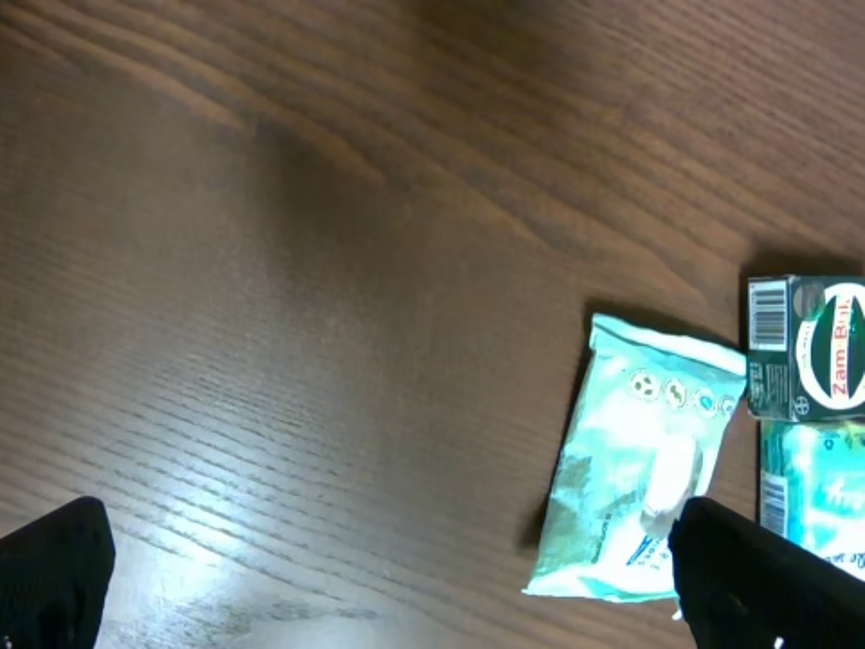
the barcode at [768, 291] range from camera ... 26.1 cm
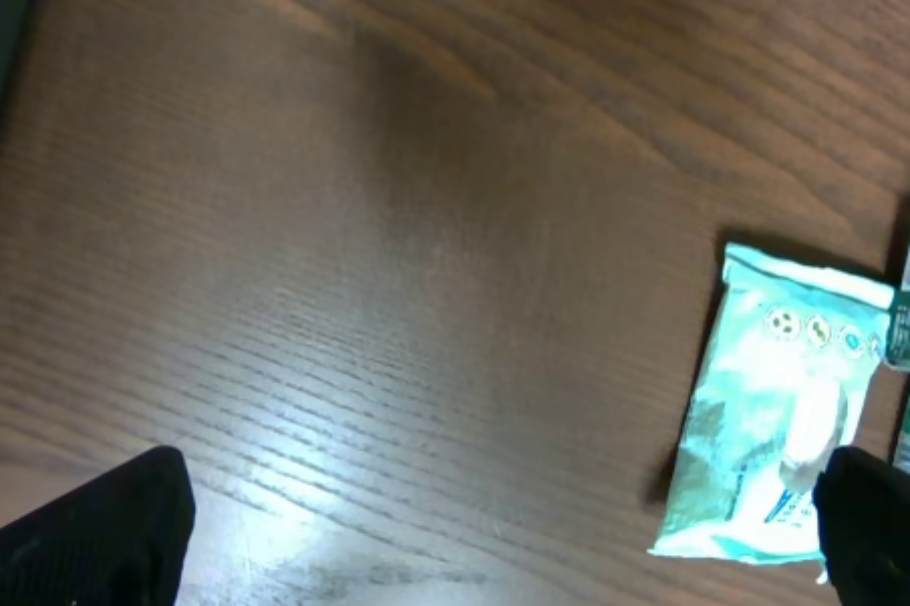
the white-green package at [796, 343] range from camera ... 24.6 cm
